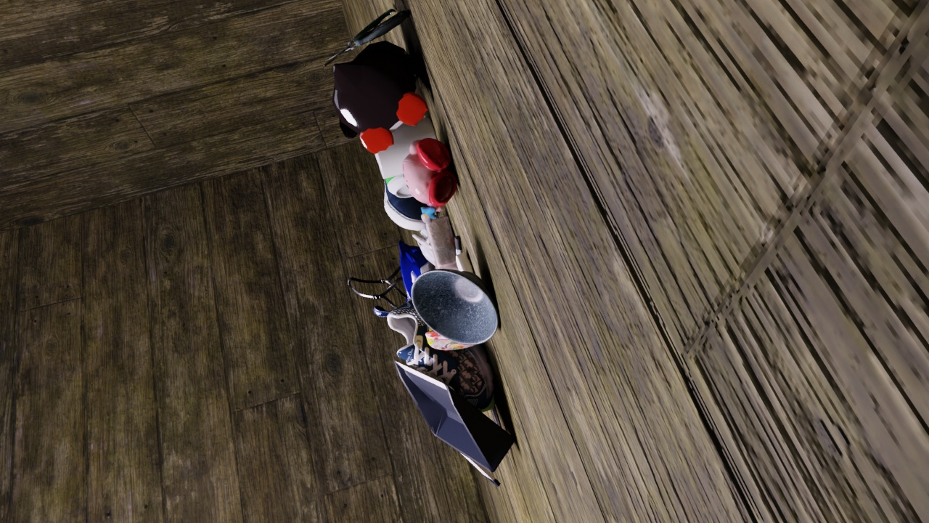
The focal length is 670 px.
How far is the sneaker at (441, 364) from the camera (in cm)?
121.3
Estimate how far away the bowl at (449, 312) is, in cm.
96.4
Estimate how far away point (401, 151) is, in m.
1.051
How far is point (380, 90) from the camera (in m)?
0.958
